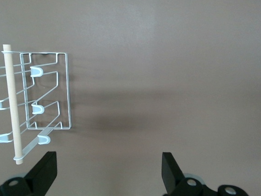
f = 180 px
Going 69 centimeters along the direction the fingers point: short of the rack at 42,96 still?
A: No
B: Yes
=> A
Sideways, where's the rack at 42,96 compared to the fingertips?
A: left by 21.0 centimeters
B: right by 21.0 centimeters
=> A
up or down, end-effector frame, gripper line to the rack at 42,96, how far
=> Up by 0.7 centimeters.
